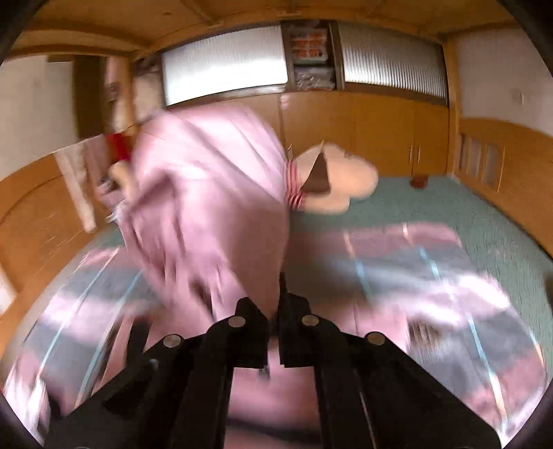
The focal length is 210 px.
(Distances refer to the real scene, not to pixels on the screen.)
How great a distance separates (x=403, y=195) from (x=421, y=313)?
607 millimetres

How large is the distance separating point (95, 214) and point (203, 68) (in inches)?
37.01

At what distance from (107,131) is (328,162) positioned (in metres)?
1.322

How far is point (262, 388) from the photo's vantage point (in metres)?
0.237

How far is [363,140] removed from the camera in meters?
0.992

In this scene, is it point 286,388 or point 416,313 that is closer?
point 286,388

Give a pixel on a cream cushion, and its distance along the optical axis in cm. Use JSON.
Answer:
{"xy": [339, 183], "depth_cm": 74.9}

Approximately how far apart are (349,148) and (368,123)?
178 millimetres

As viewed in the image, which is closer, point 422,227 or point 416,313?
point 416,313

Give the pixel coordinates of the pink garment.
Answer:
(207,207)

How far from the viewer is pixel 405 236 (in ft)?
1.735

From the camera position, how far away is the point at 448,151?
92.9 cm

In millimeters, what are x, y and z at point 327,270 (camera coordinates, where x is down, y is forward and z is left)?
(101, 464, -123)

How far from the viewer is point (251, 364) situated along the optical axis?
2.69 inches

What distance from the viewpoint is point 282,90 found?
0.928 meters

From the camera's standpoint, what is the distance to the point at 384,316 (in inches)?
12.93

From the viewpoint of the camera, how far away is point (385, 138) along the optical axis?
3.186 ft

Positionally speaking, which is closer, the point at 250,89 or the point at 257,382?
the point at 257,382

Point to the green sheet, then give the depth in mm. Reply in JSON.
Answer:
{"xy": [449, 207], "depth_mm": 655}

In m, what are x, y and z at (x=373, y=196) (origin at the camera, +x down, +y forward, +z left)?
(-0.118, 0.789, -0.405)
